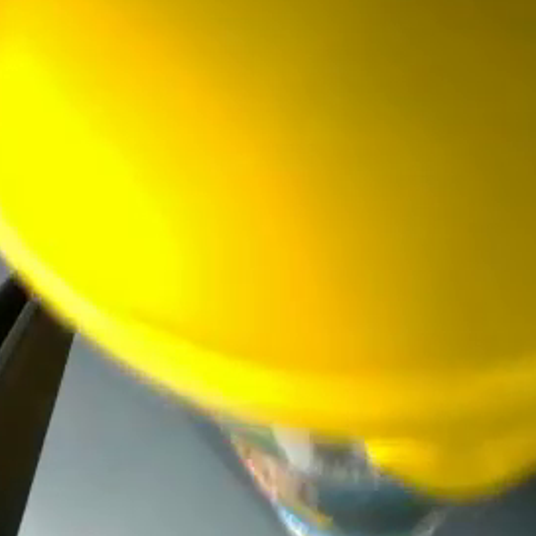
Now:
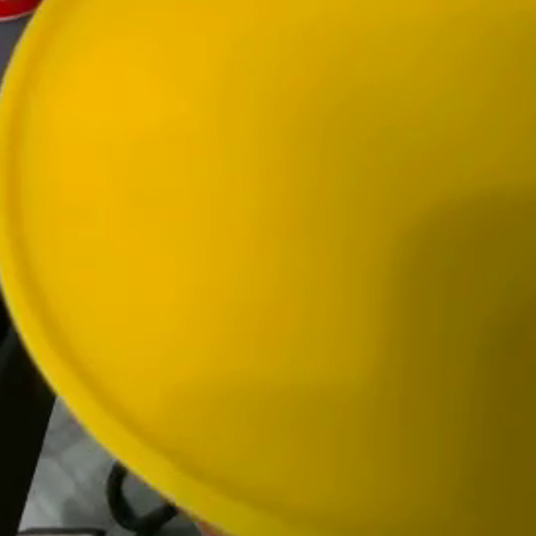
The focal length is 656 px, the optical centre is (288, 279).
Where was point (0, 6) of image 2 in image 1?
out of view
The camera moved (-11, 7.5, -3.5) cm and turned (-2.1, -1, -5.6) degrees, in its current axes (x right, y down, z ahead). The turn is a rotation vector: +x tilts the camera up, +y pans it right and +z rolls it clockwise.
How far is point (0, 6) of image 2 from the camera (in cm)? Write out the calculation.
In image 1: out of view, so can't triangulate
Depth by eye ≈ 34.7 cm
